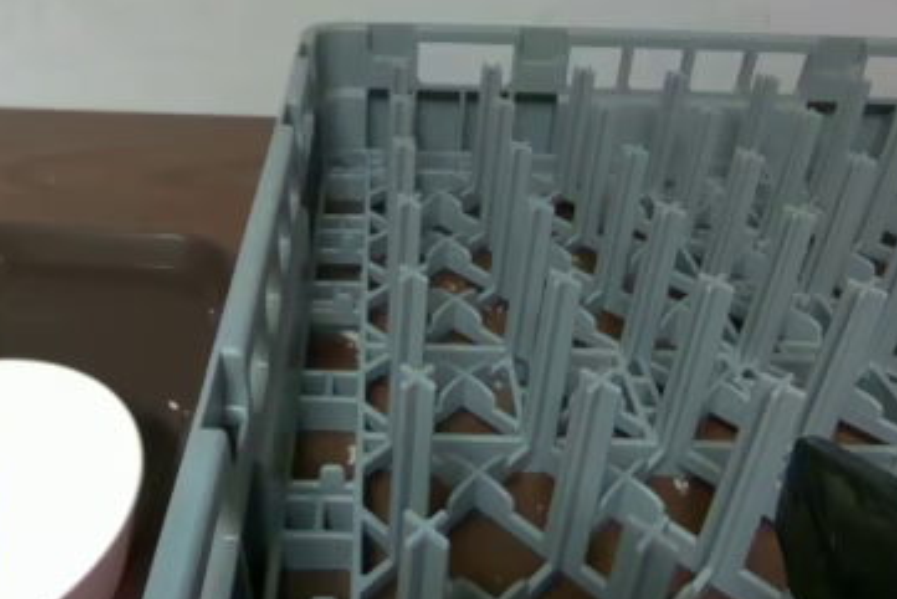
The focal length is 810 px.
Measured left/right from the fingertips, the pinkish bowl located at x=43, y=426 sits 4.6 inches left.
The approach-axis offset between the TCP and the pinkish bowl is 6.3 inches.
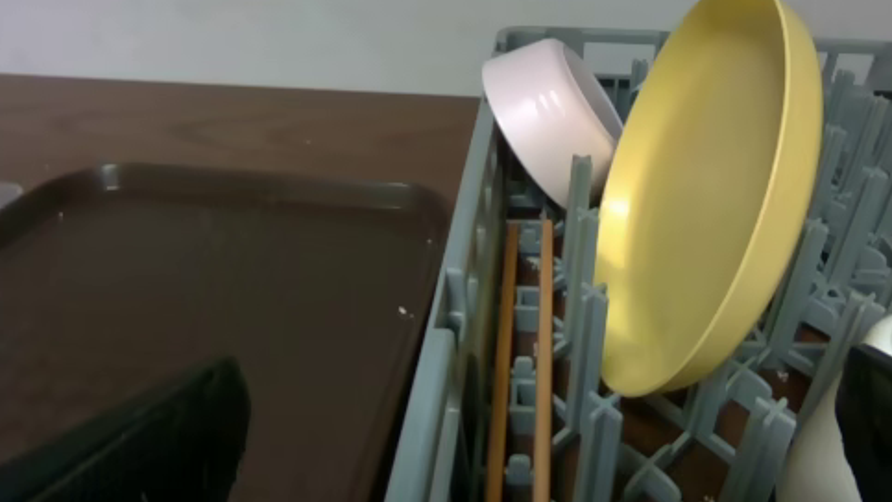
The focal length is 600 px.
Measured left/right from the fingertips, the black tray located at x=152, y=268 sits 9.2 inches left.
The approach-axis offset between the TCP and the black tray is 9.4 inches.
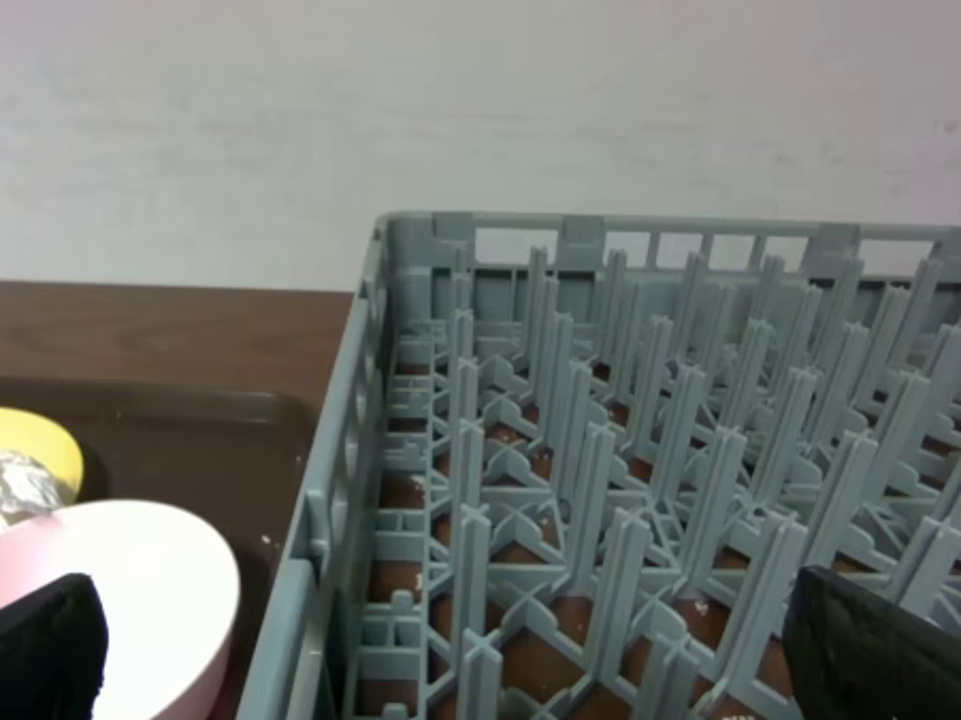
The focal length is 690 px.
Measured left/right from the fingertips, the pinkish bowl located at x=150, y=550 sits 4.7 inches left.
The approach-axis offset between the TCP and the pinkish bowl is 6.4 inches.
